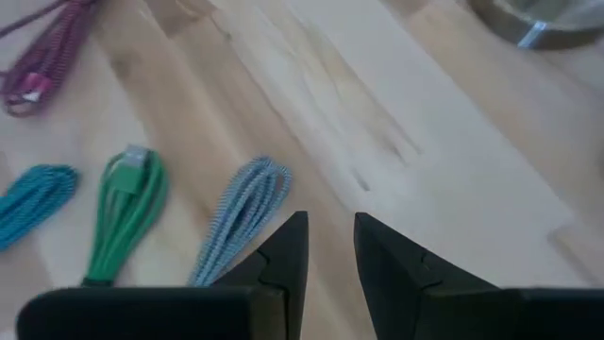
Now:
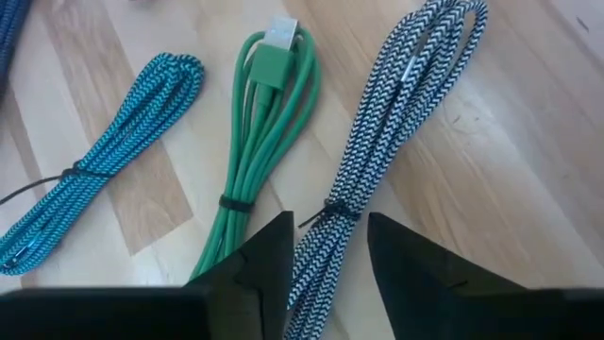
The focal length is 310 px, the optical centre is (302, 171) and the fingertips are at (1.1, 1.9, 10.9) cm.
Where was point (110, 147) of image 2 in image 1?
out of view
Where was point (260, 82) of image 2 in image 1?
[119, 190]
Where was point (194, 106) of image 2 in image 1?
[67, 204]
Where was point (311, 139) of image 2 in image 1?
[160, 230]
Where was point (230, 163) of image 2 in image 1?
[92, 251]
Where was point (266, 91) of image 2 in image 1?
[125, 196]
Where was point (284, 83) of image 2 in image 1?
[138, 190]
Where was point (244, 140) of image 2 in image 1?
[105, 233]
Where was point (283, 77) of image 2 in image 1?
[137, 186]
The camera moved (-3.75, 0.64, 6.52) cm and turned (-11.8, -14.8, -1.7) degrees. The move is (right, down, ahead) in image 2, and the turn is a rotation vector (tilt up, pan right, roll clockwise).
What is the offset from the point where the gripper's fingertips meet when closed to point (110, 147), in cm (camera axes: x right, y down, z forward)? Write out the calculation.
Same point in image 1: out of view, so can't triangulate
Estimated depth ≈ 15.1 cm
Right of the camera = (x − centre x) × depth / focal length = (110 − 302) × 15.1 / 310 = -9.4 cm
Down from the camera = (y − centre y) × depth / focal length = (147 − 171) × 15.1 / 310 = -1.2 cm
From the fingertips = (right, down, depth) − fingertips = (-9.4, -1.2, 15.1) − (1.1, 1.9, 10.9) = (-10.5, -3.1, 4.2) cm
Would the fingertips close on that exact spot? no
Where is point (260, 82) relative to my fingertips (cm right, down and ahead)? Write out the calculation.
Same point in image 1: (119, 190)
Lens distortion: small
Without the rotation = (119, 190) rotated by (11.8, 14.8, 1.7) degrees = (214, 123)
Parallax in x = 214 − 260 = -46 px
Pixels from centre = 214 − 302 = -88 px
Depth = (focal length × move right − pixels from centre × move ahead) / parallax = (310 × (-3.75) − (-88) × 6.52) / (-46) = (-1162.5 − (-573.76)) / (-46) = -588.74 / (-46) = 12.8 cm
Right of the camera = (x − centre x) × depth / focal length = (260 − 302) × 12.8 / 310 = -1.7 cm
Down from the camera = (y − centre y) × depth / focal length = (82 − 171) × 12.8 / 310 = -3.7 cm
From the fingertips = (right, down, depth) − fingertips = (-1.7, -3.7, 12.8) − (1.1, 1.9, 10.9) = (-2.8, -5.6, 1.9) cm
Would the fingertips close on that exact spot? no
